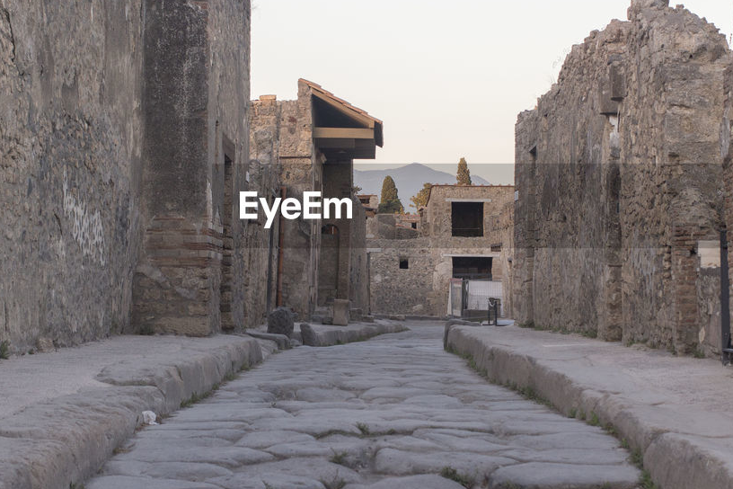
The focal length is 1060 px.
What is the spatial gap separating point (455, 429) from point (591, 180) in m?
6.62

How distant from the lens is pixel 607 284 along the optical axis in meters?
10.2

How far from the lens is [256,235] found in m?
14.2

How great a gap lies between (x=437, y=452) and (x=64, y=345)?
406 cm

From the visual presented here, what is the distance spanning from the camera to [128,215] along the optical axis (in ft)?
31.2

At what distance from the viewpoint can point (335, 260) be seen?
80.3ft

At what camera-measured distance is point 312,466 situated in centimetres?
414

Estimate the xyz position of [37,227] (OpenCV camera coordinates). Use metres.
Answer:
(-2.21, -0.11, 7.12)

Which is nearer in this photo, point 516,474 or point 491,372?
point 516,474

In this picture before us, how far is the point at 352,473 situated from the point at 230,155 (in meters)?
7.97

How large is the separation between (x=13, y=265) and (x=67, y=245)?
1.10 metres

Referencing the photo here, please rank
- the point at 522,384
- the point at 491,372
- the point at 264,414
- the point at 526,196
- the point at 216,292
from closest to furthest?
the point at 264,414
the point at 522,384
the point at 491,372
the point at 216,292
the point at 526,196

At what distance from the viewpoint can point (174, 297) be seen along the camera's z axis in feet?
32.3

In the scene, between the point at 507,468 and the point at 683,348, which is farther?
the point at 683,348

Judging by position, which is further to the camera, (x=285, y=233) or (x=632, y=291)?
(x=285, y=233)

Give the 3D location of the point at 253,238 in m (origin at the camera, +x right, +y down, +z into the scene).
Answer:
(-1.47, -0.08, 13.85)

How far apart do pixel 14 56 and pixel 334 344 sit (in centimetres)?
847

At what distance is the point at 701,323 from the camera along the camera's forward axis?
7911mm

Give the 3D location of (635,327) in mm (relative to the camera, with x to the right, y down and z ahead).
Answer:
(2403, 741, 9424)

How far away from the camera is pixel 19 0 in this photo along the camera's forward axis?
677 cm

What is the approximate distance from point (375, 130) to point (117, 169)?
13.2 m

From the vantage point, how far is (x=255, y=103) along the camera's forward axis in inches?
819

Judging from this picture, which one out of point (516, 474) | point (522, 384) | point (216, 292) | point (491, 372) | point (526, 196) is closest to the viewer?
point (516, 474)
